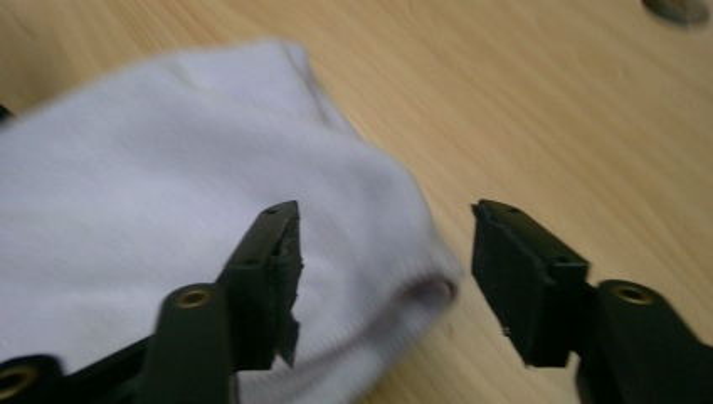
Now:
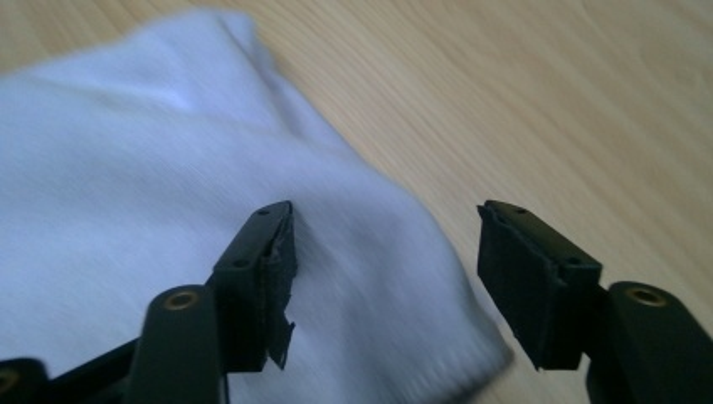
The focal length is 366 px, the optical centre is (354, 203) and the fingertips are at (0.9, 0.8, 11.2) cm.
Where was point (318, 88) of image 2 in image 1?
[342, 77]
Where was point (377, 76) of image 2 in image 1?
[385, 69]
